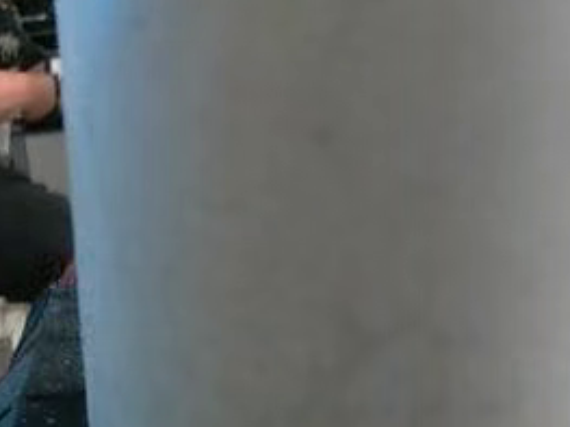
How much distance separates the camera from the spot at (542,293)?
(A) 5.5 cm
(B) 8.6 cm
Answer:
A
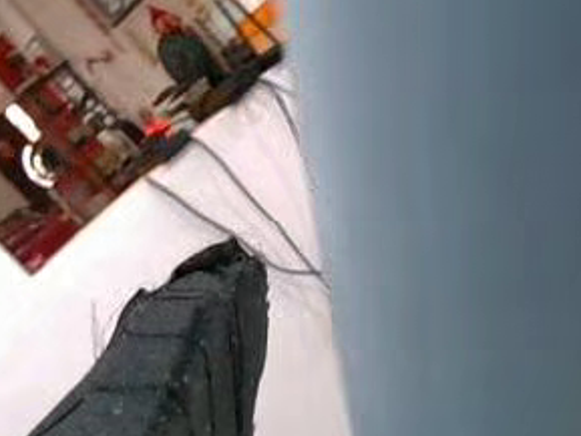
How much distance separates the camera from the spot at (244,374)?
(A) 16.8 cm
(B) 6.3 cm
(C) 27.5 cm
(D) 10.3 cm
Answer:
D
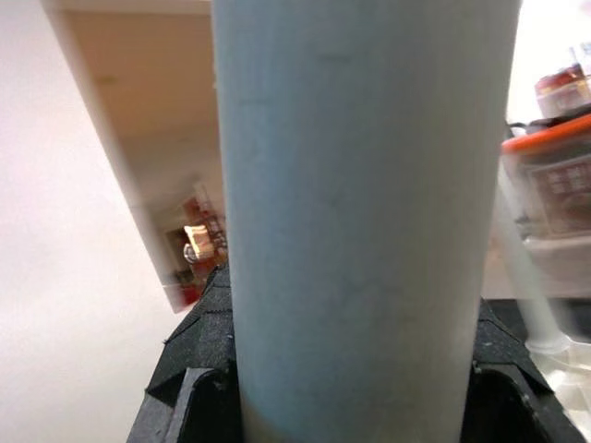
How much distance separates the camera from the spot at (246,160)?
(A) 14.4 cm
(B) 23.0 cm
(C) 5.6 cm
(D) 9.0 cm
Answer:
C
